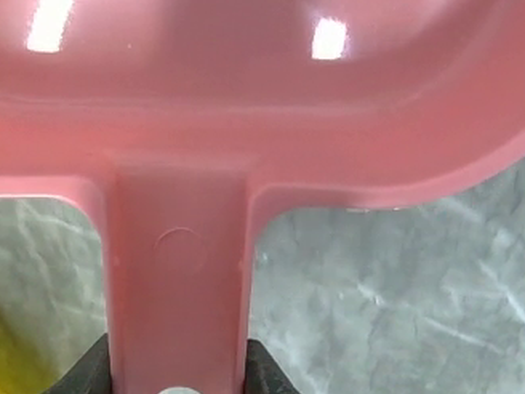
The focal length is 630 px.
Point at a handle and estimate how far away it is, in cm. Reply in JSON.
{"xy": [178, 236], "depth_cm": 11.0}
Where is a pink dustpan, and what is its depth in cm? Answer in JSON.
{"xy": [189, 63], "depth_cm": 12.7}
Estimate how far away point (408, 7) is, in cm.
12.1
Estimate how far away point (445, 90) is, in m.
0.120
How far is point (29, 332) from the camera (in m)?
0.208
